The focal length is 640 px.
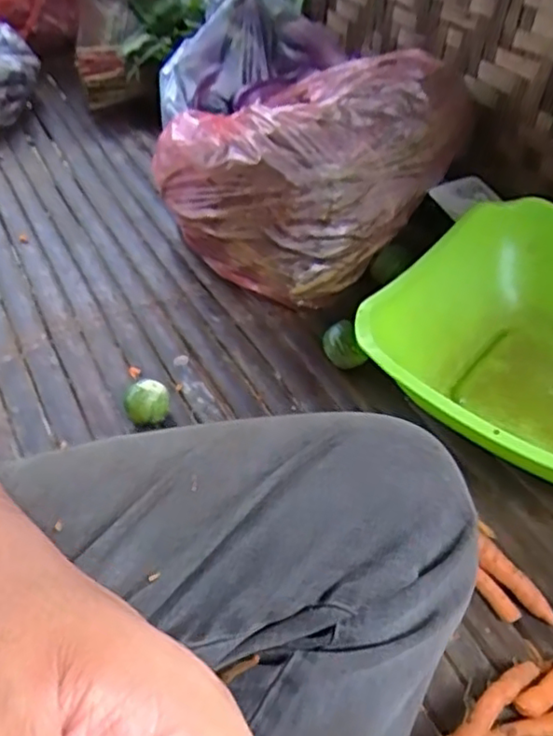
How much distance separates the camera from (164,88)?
83.5 centimetres

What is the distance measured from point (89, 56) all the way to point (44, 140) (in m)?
0.164

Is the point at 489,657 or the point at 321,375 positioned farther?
the point at 321,375

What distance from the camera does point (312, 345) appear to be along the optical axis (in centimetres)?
61.9

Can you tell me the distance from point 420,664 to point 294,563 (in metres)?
0.082

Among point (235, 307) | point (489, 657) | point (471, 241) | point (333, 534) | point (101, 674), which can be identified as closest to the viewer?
point (101, 674)

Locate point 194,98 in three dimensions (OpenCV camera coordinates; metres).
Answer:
(-0.099, -0.325, 0.773)

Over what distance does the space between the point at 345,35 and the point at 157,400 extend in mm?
678

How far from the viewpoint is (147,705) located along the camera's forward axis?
119 mm

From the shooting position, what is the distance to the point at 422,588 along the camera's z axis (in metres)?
0.295

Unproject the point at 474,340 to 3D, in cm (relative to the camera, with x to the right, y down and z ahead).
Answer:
(18.4, -2.6, 60.5)

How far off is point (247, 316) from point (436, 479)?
37.1 centimetres

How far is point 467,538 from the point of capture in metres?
0.318

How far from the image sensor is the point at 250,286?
0.664 m

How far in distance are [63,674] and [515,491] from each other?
0.445 meters

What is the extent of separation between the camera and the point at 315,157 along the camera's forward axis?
0.576 metres

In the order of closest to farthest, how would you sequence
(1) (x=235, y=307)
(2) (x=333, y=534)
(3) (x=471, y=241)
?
(2) (x=333, y=534) → (3) (x=471, y=241) → (1) (x=235, y=307)

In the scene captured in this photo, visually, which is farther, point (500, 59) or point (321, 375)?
point (500, 59)

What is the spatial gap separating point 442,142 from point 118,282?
1.208ft

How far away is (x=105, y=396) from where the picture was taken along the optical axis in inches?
23.16

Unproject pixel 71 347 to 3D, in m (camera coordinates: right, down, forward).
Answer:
(-0.202, -0.021, 0.629)

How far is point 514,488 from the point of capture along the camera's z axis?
502mm

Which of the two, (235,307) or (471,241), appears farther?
(235,307)
